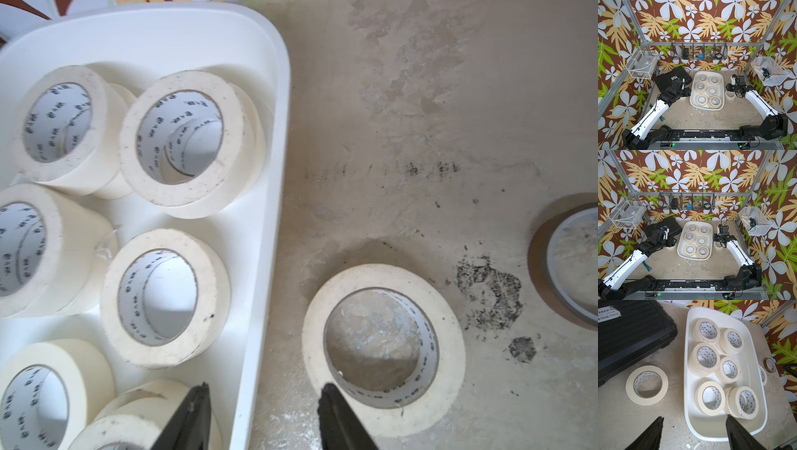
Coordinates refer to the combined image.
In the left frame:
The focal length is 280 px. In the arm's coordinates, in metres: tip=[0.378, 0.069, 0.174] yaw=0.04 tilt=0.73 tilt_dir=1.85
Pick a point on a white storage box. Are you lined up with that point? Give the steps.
White storage box: pixel (265, 252)
Spot straight below the gripper: (300, 349)
Gap right in the image ≈ -0.013 m
Gap up in the image ≈ 0.064 m
Image right, in the arm's axes = (cos(yaw), sin(yaw)) = (cos(0.04), sin(0.04)) = (0.999, 0.040)
Image up, in the arm's axes = (-sin(yaw), cos(yaw)) = (-0.040, 0.999)
Move = gap right × image right + gap up × image up = -0.013 × (0.999, 0.040) + 0.064 × (-0.040, 0.999) = (-0.016, 0.063) m
Target = tip + move = (0.378, 0.069) + (-0.016, 0.063) = (0.362, 0.132) m
Length of the move = √((-0.016)² + 0.063²) = 0.065 m
Lined up (within 0.02 m)? 0.065 ≥ 0.02, so no
